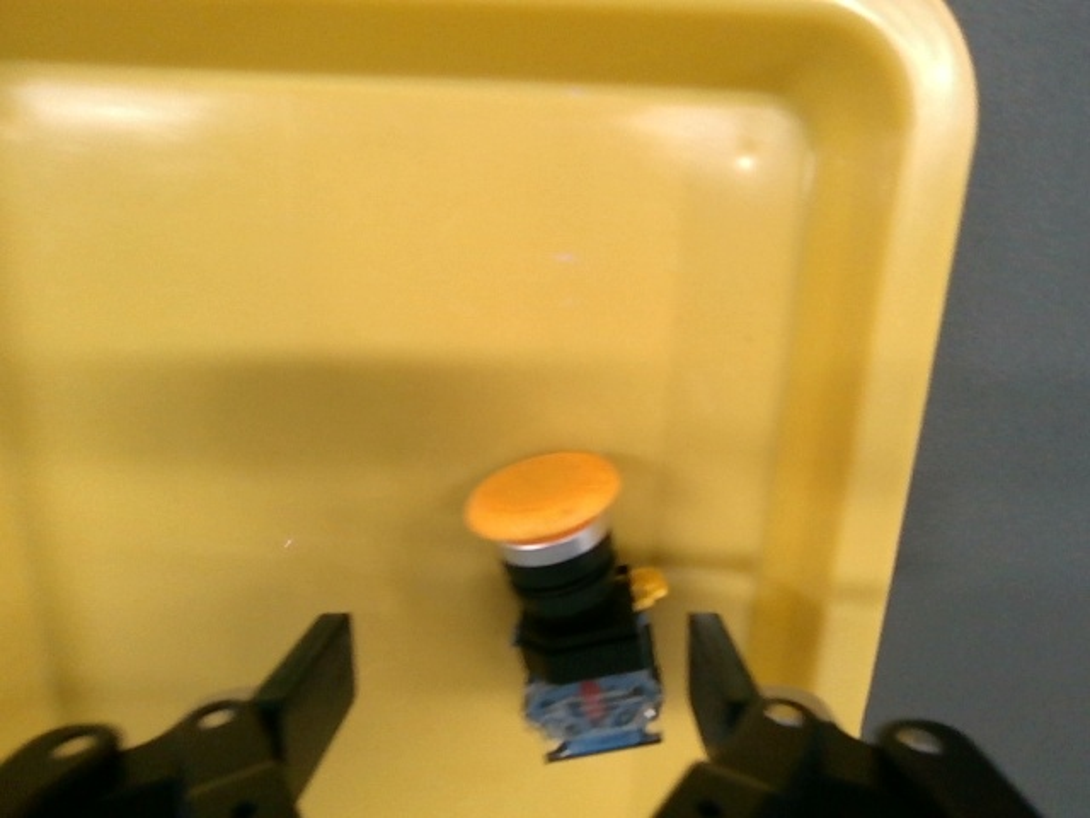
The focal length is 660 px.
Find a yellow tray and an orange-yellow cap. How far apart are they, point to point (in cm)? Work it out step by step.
Yellow tray: pixel (346, 256), depth: about 17.3 cm
Orange-yellow cap: pixel (542, 498), depth: about 15.7 cm
Gap across the image: about 8.0 cm
Depth gap = 17.3 - 15.7 = 1.6 cm
Total distance = sqrt(gap across the image^2 + depth gap^2) = sqrt(8.0^2 + 1.6^2) = 8.2 cm
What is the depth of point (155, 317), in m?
0.178
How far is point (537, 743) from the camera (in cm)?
21.0
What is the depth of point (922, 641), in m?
0.198
